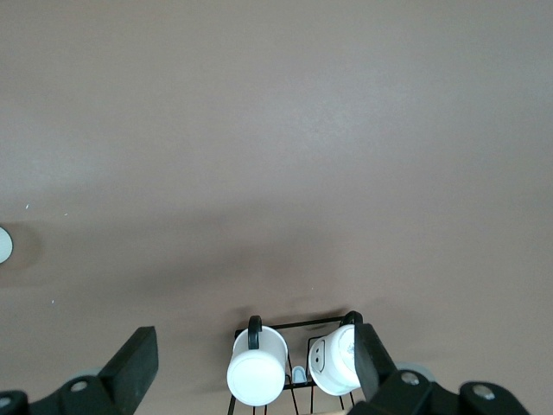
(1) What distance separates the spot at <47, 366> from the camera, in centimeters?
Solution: I'd estimate 66.0 centimeters.
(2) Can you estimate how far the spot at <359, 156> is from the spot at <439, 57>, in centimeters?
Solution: 21.0 centimeters or so.
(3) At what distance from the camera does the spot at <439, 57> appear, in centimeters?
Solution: That's 55.6 centimeters.
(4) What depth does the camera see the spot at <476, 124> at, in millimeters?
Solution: Close to 574 millimeters.
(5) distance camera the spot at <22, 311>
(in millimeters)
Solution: The depth is 640 millimeters.
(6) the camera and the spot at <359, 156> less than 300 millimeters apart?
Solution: no
